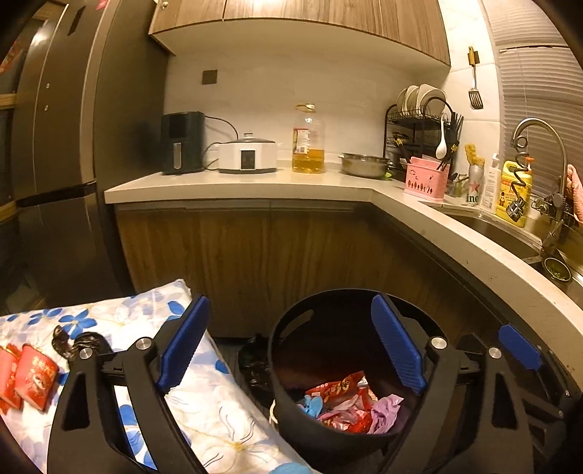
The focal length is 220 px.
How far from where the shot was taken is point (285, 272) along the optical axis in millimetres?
834

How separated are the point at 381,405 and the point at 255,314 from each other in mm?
696

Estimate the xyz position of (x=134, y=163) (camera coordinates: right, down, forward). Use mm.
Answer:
(-712, -341, 807)

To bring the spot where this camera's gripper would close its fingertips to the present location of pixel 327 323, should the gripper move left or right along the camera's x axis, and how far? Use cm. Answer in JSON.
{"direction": "right", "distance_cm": 5.8}

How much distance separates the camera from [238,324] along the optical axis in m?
0.913

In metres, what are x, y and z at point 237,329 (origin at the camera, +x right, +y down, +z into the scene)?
(-0.236, 0.400, 0.923)

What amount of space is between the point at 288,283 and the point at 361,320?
53.7 cm

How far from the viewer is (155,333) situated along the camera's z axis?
0.303 metres

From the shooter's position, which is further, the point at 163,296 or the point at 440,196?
the point at 440,196

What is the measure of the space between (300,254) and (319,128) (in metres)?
0.600

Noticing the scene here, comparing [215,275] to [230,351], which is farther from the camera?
[230,351]

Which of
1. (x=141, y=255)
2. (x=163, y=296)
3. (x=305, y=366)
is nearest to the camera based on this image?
(x=305, y=366)

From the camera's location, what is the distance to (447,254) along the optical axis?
0.396m

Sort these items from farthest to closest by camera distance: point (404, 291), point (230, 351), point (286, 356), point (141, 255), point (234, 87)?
point (234, 87)
point (230, 351)
point (141, 255)
point (404, 291)
point (286, 356)

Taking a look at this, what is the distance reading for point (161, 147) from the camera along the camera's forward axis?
0.870 m

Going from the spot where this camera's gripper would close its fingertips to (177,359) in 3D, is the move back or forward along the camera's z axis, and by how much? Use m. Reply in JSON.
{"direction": "back", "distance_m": 0.060}

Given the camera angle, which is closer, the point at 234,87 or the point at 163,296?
the point at 163,296

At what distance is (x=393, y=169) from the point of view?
1.121 m

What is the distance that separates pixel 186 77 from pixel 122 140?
1.909 feet

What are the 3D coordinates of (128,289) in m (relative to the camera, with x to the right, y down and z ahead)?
(-0.704, 0.222, 0.777)

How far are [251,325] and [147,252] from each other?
531mm

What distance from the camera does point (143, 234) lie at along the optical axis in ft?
2.354

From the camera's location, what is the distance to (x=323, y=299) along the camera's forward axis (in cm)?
31.9

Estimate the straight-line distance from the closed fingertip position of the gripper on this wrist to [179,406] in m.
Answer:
0.225

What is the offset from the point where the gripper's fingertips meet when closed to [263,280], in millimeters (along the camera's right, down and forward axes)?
(-102, 123, 707)

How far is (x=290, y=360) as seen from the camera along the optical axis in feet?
1.052

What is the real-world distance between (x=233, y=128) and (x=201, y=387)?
1184 mm
